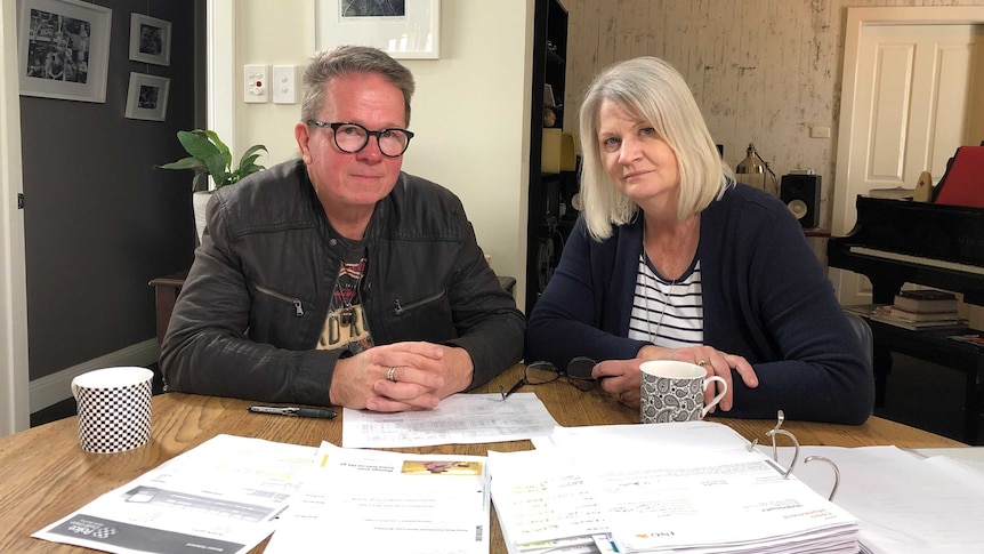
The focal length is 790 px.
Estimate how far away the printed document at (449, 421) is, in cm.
115.3
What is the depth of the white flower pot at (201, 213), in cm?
239.1
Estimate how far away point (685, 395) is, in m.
1.11
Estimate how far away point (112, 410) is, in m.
1.01
